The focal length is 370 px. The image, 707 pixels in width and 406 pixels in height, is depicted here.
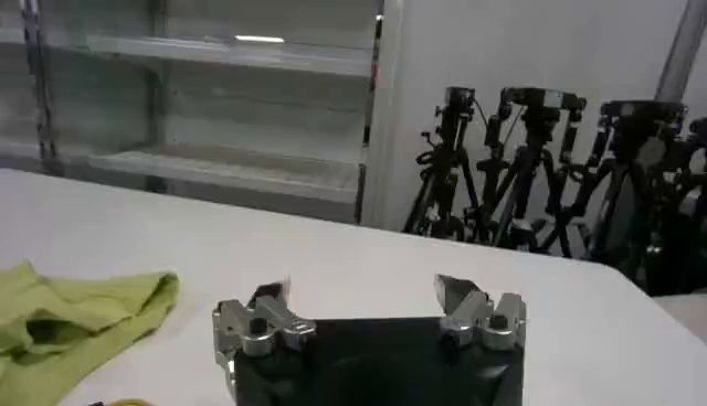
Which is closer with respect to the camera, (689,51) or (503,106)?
(503,106)

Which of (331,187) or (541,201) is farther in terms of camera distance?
(541,201)

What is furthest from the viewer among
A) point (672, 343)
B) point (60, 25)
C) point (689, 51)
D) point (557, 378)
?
point (689, 51)

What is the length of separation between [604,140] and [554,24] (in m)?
0.50

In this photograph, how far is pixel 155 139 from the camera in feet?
4.95

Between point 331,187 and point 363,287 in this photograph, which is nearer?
point 363,287

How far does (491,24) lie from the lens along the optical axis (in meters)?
1.40

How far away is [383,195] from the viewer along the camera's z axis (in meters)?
1.58

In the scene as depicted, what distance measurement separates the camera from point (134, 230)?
20.30 inches

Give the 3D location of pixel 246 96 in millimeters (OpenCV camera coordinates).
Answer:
(-436, -445, 1433)

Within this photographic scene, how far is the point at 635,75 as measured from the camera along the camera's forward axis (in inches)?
54.83

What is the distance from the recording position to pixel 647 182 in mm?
1048

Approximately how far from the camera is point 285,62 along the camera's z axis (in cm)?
102.3

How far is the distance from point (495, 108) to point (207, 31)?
1.18 meters

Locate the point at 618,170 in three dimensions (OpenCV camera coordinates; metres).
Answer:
(0.784, -0.119, 1.090)

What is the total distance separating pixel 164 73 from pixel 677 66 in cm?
197.8

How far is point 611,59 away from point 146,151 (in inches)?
70.69

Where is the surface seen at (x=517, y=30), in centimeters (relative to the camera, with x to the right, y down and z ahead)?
(61.5, -69.1, 139.6)

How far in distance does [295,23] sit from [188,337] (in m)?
1.33

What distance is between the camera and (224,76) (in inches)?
56.21

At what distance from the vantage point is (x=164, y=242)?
1.591ft

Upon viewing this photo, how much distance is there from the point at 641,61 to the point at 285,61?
133.9 centimetres

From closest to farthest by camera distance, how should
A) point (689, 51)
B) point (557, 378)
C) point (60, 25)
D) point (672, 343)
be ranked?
point (557, 378) → point (672, 343) → point (60, 25) → point (689, 51)
